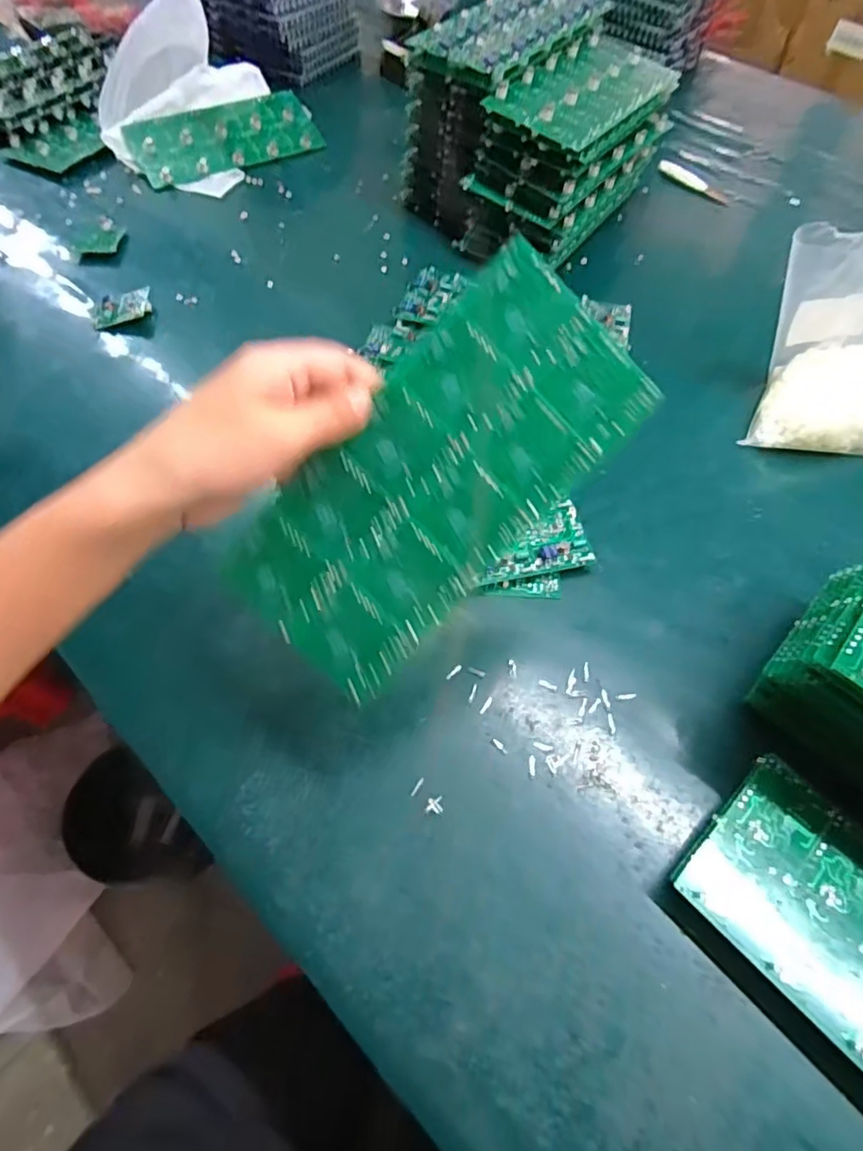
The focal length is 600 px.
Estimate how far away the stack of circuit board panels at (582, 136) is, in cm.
64.8
